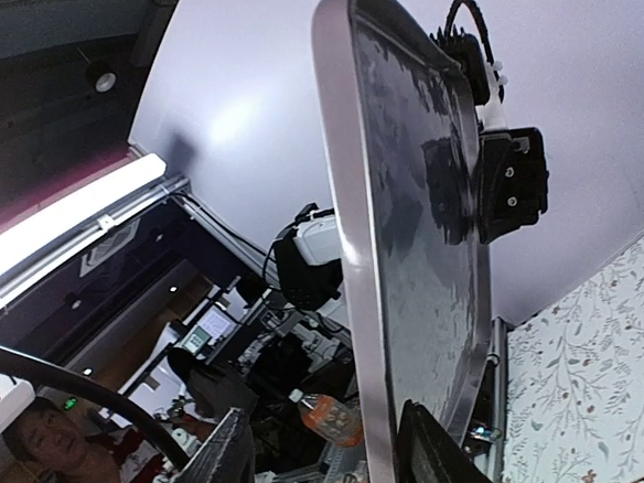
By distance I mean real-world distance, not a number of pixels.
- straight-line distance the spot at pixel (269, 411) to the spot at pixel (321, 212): 298.3 centimetres.
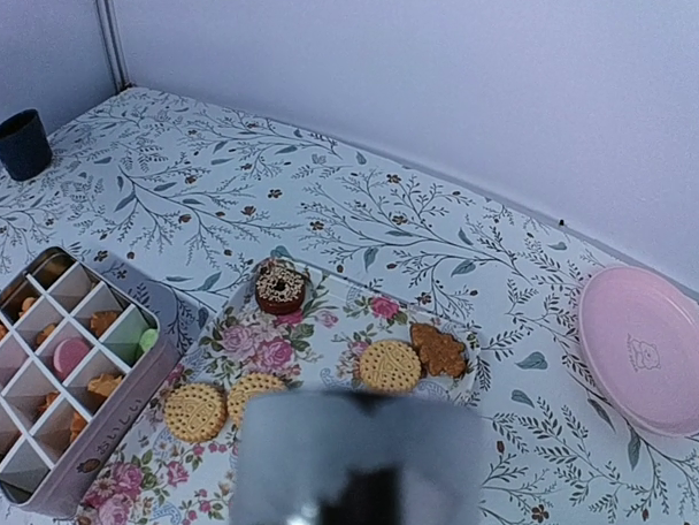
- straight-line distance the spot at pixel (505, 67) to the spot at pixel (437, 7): 10.1 centimetres.
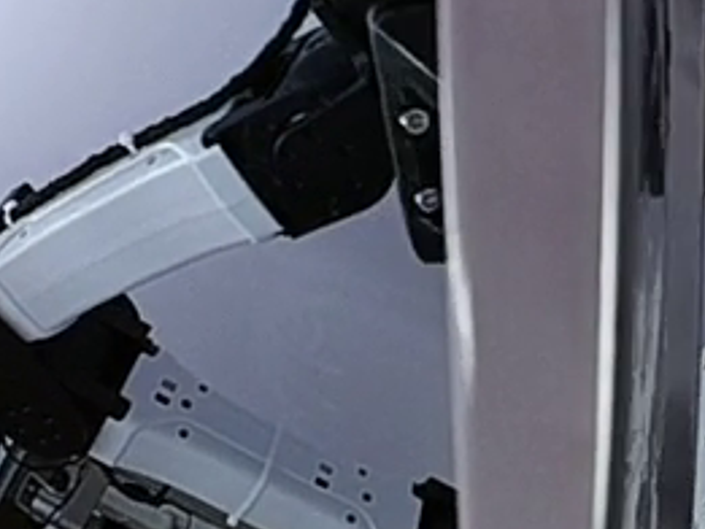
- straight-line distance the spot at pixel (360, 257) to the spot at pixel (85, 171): 33.0 centimetres.
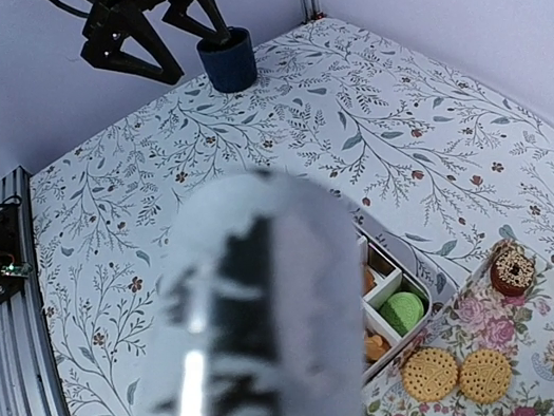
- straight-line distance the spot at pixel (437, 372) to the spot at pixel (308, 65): 51.2 centimetres.
